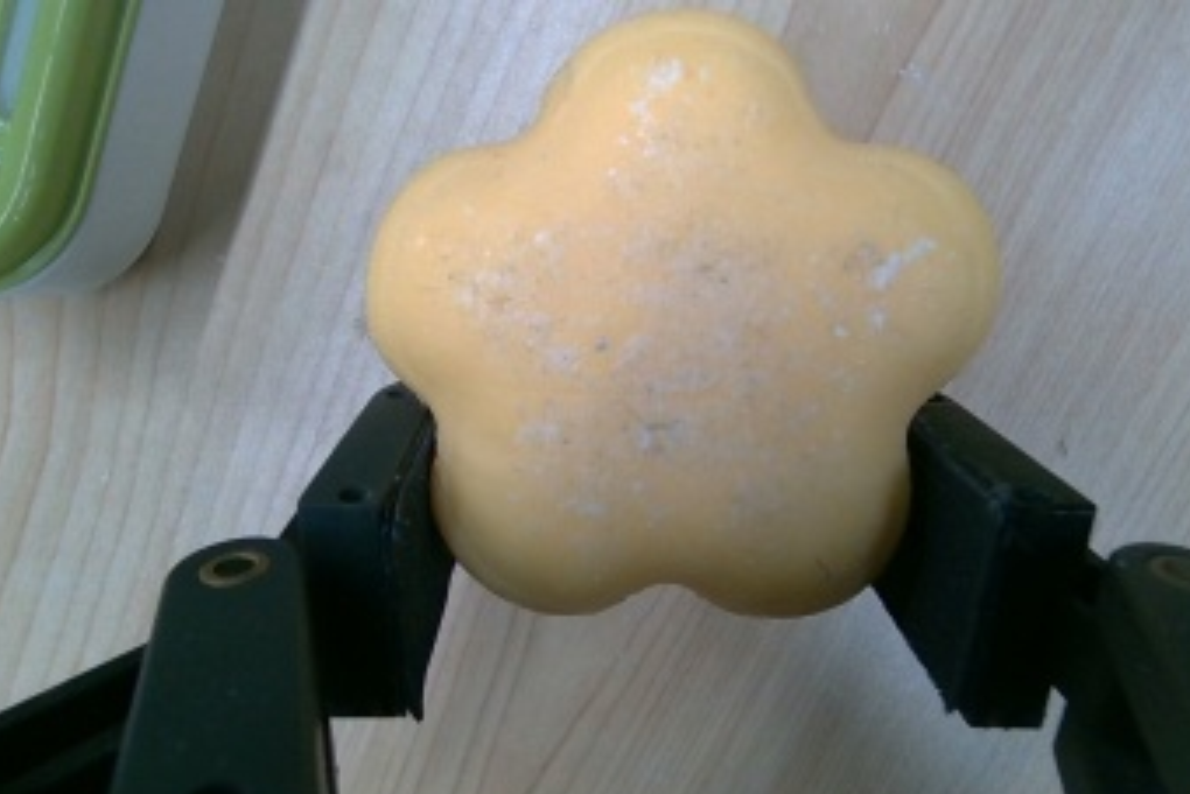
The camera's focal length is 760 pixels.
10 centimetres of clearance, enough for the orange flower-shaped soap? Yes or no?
yes

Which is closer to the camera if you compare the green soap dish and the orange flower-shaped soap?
the orange flower-shaped soap

